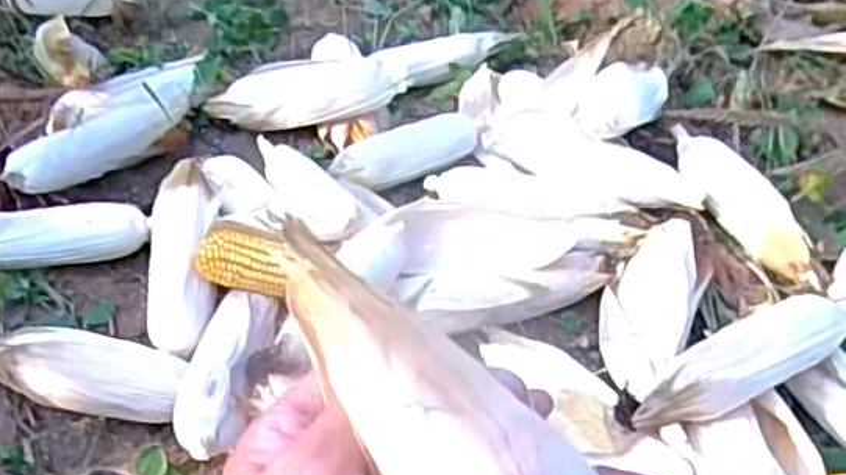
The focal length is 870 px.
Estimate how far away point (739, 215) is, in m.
0.882
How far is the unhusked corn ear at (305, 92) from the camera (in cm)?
100.5
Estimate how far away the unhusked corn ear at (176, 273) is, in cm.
88.0
